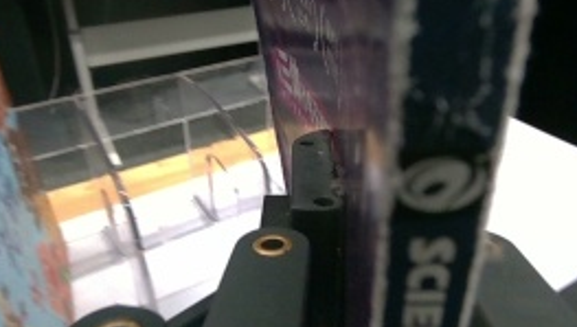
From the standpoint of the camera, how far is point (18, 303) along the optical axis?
0.228 meters

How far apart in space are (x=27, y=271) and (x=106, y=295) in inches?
4.53

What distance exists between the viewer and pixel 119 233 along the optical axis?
1.364 ft

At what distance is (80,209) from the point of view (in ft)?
1.398

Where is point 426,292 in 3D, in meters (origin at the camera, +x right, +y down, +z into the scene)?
(0.015, 0.014, 0.050)

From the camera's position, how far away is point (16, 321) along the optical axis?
21.8 cm

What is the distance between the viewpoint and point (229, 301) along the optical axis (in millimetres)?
64

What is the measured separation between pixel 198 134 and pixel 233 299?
0.365 m

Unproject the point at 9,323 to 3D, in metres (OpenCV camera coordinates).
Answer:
(-0.119, 0.068, 0.209)

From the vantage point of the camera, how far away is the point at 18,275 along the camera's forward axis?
24.1cm

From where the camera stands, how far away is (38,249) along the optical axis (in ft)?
0.977

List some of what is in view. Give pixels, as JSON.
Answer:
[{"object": "book", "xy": [439, 152]}]

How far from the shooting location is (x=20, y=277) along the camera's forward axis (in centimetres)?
24.3
